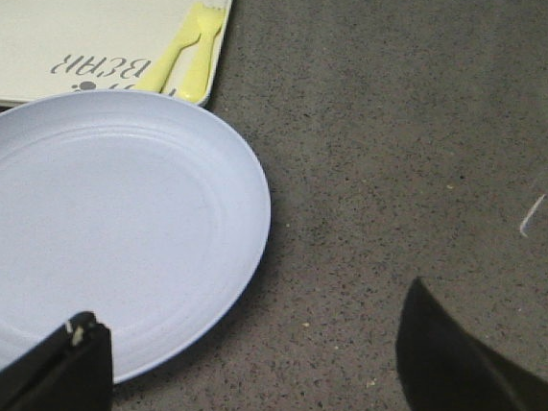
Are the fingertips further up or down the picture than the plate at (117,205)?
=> Down
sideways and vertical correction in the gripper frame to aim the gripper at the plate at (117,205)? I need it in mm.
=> Left by 89 mm, then down by 37 mm
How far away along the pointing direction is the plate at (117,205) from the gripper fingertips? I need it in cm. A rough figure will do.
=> 21 cm
